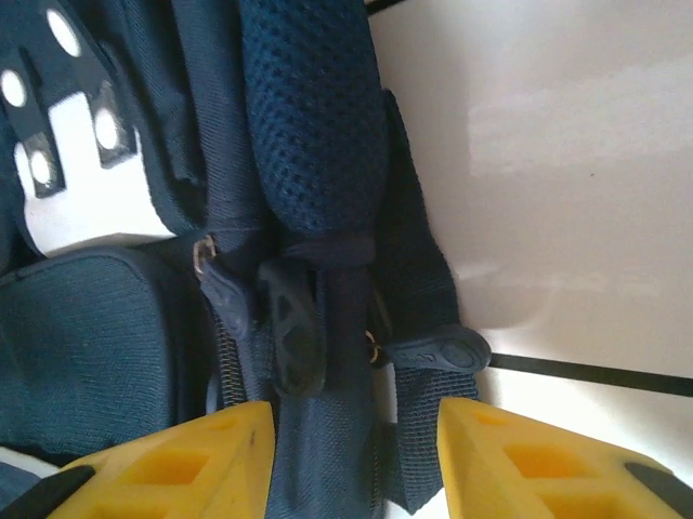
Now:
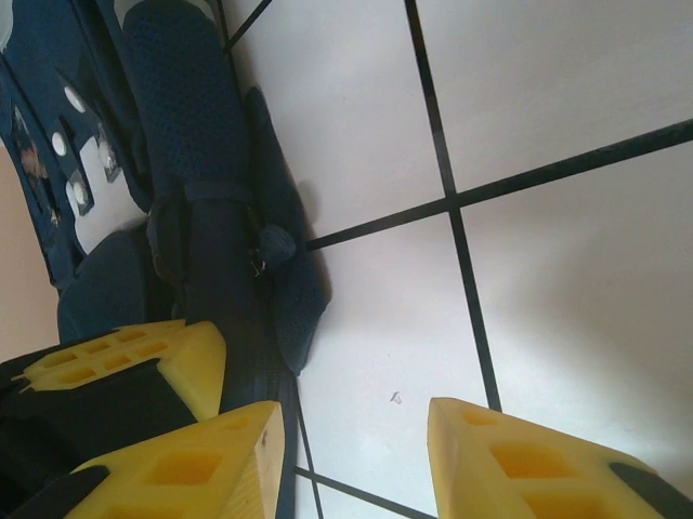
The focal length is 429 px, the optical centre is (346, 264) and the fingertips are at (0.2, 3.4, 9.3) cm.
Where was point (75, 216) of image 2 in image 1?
[26, 196]
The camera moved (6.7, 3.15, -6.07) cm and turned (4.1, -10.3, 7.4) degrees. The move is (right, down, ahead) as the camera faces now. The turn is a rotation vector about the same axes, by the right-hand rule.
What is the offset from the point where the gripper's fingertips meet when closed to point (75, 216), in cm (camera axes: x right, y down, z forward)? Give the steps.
Same point in image 1: (26, 196)
Lens distortion: small
With the camera's turn undone = (26, 196) rotated by (-4.1, 10.3, -7.4) degrees = (131, 265)
Shift in x = 131 - 75 = 56 px
Pixels from centre = 131 - 346 = -215 px
Depth = (focal length · move right - pixels from centre · move ahead) / shift = (429 · 6.7 - (-215) · (-6.07)) / 56 = (2874.3 - 1305.05) / 56 = 1569.25 / 56 = 28.0 cm
Right of the camera ≈ -17.9 cm
Down from the camera ≈ -3.1 cm
Offset = (right, down, depth) - fingertips = (-17.9, -3.1, 28.0) - (0.2, 3.4, 9.3) = (-18.1, -6.5, 18.7) cm
Would closing now pinch that exact spot? no
